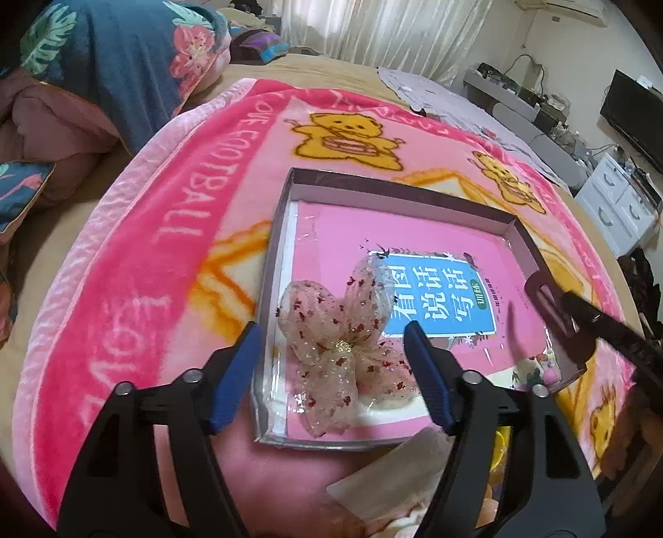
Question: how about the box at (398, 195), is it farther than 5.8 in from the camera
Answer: yes

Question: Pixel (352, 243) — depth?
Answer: approximately 9.3 in

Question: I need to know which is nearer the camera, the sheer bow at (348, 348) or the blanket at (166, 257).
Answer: the sheer bow

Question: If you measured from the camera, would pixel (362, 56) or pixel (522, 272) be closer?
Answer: pixel (522, 272)

